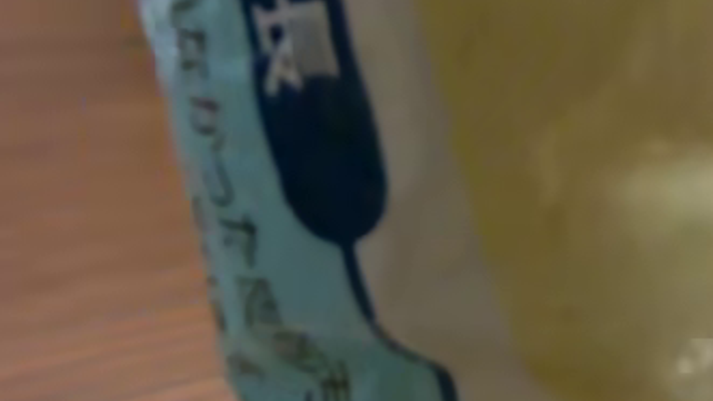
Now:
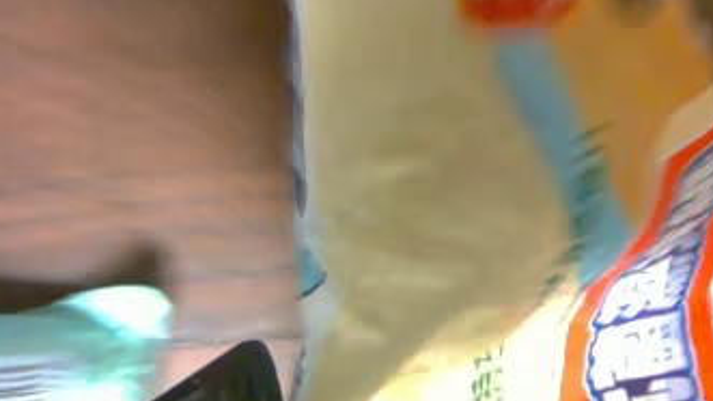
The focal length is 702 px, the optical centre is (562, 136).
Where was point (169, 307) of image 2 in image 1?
out of view
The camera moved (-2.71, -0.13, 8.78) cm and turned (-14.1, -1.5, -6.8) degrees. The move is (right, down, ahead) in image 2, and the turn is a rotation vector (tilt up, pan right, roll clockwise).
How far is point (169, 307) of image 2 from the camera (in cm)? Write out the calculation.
Match in image 1: out of view, so can't triangulate
Depth by eye ~ 15.9 cm
